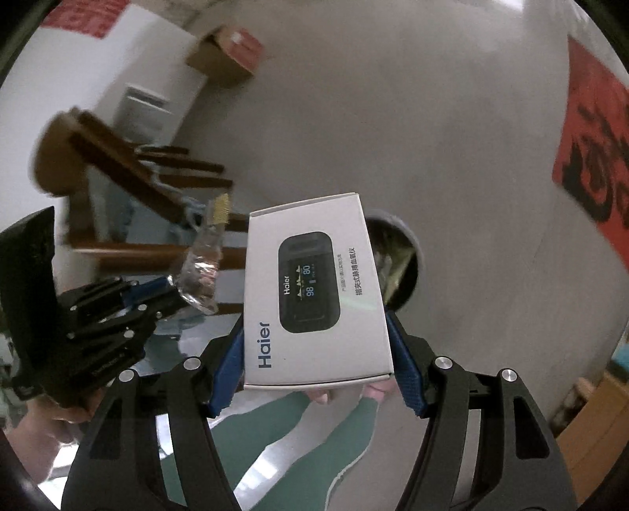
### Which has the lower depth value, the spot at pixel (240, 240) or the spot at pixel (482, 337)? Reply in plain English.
The spot at pixel (482, 337) sits closer.

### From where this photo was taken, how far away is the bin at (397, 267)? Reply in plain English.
About 481 millimeters from the camera.

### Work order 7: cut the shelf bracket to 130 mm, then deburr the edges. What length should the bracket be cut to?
130 mm

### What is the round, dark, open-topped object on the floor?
A trash bin

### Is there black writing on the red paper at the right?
Yes, there are black brush-style characters on it.

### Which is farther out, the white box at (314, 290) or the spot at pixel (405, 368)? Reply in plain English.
Probably the white box at (314, 290).

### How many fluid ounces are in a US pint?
16 fluid ounces

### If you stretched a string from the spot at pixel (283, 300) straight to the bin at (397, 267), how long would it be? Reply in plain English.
I'd say 420 millimeters.

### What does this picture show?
A gripper holds a white Haier product box above a gray floor, with wooden furniture, a bin and red paper with black writing around it.

